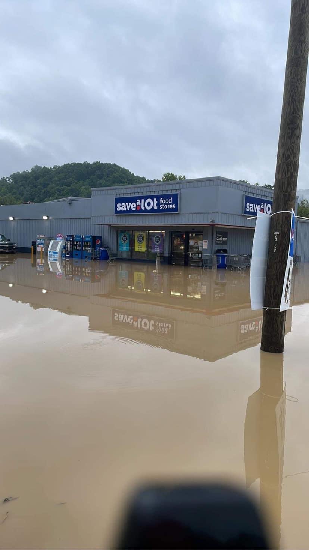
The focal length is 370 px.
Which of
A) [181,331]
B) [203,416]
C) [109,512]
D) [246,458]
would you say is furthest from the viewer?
[181,331]

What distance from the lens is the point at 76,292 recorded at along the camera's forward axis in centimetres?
1127

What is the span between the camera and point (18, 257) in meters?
27.4

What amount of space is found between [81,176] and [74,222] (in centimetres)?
4278

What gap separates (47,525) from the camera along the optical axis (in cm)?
222

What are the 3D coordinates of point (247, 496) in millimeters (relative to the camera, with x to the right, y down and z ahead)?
(634, 1503, 2533)

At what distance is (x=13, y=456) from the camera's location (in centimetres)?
287

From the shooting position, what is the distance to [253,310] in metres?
9.59

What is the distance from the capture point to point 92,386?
13.8 ft

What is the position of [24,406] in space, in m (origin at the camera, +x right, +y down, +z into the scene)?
(-1.29, 1.30, 3.68)

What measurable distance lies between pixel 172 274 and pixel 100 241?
34.7 feet

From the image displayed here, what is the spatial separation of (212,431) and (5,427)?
6.01ft

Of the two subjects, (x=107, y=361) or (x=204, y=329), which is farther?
(x=204, y=329)

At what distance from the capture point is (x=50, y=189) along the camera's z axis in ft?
224

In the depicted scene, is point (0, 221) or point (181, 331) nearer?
point (181, 331)

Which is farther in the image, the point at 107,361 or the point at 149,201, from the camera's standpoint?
the point at 149,201

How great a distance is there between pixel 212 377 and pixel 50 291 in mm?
7757

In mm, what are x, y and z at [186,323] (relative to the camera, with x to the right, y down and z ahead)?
(661, 1001, 7707)

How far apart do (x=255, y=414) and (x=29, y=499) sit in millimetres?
2190

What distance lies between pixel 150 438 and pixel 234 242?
21.0 meters

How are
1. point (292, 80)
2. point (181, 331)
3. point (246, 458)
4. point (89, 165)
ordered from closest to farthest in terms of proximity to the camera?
point (246, 458) → point (292, 80) → point (181, 331) → point (89, 165)

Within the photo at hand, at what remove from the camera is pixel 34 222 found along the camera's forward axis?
3306 cm

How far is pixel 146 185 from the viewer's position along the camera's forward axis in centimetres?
2297
